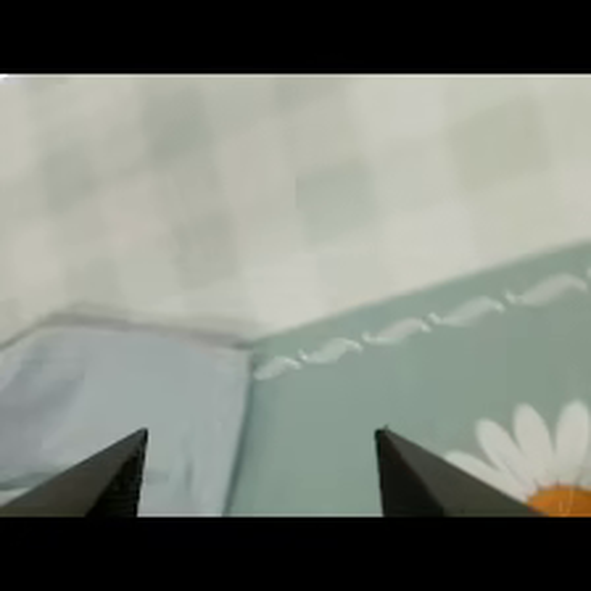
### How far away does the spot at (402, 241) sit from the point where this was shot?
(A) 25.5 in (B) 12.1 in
(B) 12.1 in

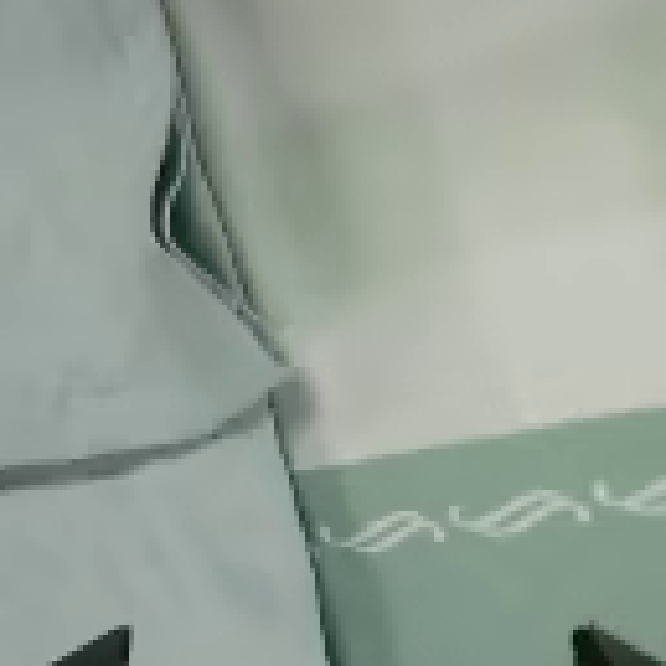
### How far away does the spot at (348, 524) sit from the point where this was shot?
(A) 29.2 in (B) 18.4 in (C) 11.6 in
(C) 11.6 in

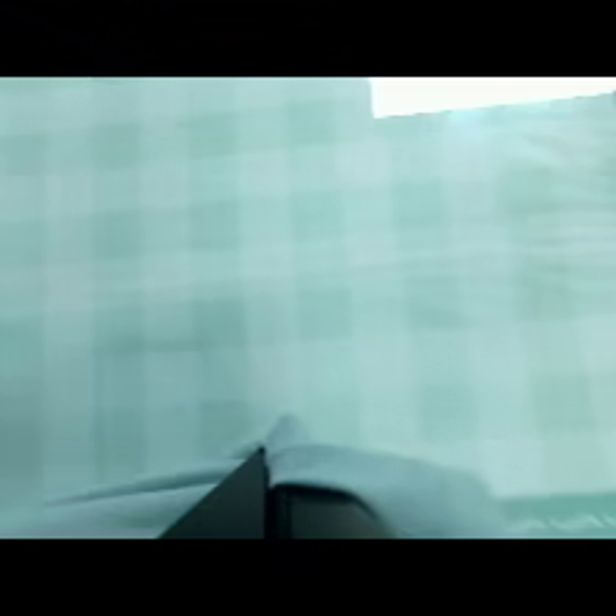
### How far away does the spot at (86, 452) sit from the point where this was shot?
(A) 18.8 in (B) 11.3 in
(A) 18.8 in

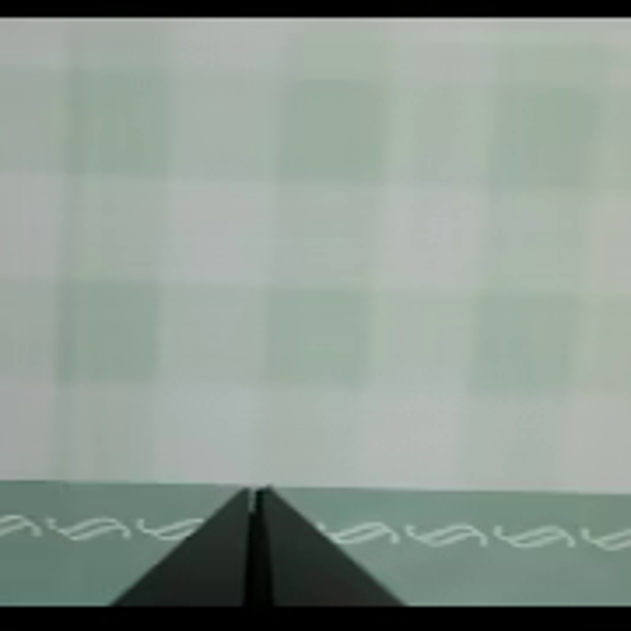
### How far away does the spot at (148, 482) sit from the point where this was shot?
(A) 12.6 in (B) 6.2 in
(A) 12.6 in

